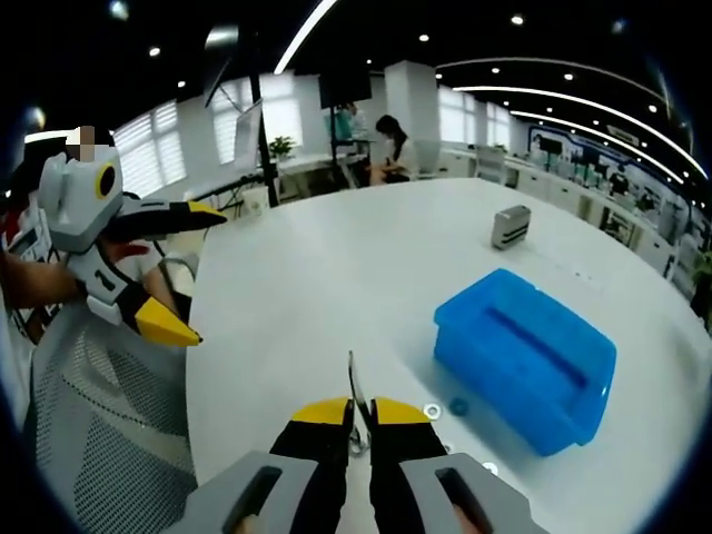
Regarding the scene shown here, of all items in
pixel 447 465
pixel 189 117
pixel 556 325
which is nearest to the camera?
pixel 447 465

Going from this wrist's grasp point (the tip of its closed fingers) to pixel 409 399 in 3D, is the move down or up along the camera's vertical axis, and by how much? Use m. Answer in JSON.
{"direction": "down", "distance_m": 0.031}

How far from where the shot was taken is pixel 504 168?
6.978ft

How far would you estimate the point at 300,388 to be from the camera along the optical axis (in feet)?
0.61

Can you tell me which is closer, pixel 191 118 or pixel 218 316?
pixel 218 316

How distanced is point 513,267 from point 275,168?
2.709 feet

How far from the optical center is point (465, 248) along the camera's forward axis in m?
0.37

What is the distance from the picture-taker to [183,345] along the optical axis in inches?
4.67

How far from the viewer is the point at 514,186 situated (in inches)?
87.11

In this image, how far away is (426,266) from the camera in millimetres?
332

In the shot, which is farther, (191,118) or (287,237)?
(191,118)

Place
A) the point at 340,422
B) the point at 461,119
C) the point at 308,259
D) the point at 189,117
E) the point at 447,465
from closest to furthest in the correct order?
the point at 447,465 < the point at 340,422 < the point at 308,259 < the point at 189,117 < the point at 461,119

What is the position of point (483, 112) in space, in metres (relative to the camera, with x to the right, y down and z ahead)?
(3.042, -4.218, 3.953)

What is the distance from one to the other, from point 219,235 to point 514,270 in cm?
64.0

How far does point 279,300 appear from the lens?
28.7 centimetres

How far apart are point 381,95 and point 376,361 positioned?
5.17 metres

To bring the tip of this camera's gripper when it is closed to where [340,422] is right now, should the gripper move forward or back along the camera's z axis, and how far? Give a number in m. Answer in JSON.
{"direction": "back", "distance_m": 0.046}

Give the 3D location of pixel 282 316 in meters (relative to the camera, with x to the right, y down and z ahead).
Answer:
(-0.089, 0.035, 0.264)

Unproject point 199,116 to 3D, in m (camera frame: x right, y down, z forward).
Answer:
(-2.710, -2.910, 2.526)

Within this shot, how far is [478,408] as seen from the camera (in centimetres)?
15.7

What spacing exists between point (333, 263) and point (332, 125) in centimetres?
166.1

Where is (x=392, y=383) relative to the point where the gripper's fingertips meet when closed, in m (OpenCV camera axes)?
(0.025, 0.021, 0.062)

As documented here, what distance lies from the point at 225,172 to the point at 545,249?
4.45 metres

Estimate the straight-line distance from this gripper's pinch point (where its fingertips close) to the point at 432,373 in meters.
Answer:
0.09

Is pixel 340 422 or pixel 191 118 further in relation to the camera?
pixel 191 118

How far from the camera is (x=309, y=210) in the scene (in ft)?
1.91

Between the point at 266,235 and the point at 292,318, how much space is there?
284 mm
